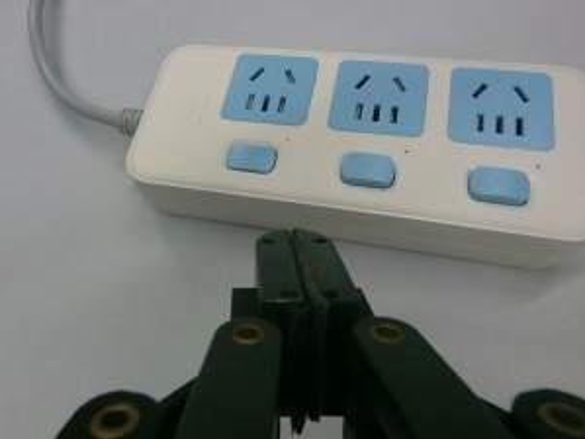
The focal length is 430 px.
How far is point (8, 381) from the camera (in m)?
0.168
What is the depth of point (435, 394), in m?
0.057
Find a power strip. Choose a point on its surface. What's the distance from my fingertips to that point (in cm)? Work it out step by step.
Where the fingertips would meet: at (292, 263), depth ≈ 11.4 cm
Power strip: at (431, 155), depth ≈ 14.7 cm
Ahead = object depth - fingertip depth = 14.7 - 11.4 = 3.3 cm
Right of the fingertips ≈ 5.1 cm
Down from the fingertips ≈ -3.5 cm
Distance = √(ahead² + right² + down²) = √(3.3² + 5.1² + (-3.5)²) = 7.0 cm
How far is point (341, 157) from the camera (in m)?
0.152
